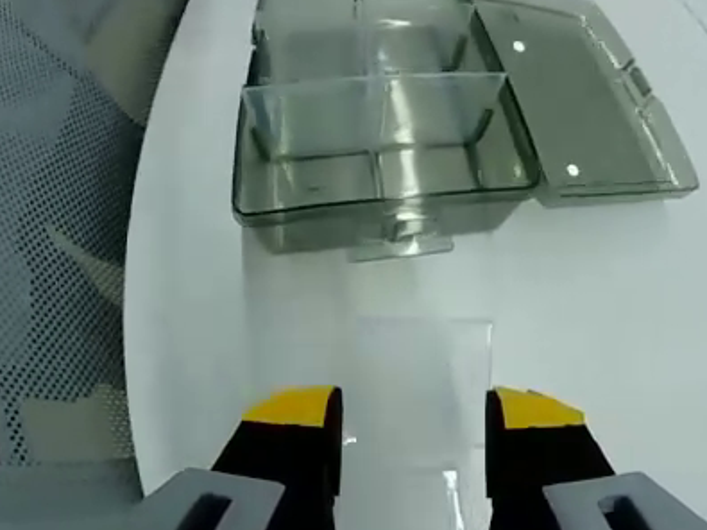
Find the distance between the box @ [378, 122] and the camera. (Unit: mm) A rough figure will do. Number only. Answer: 164
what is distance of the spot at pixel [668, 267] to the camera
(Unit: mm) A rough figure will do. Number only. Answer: 160
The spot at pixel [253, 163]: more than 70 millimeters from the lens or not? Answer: Yes
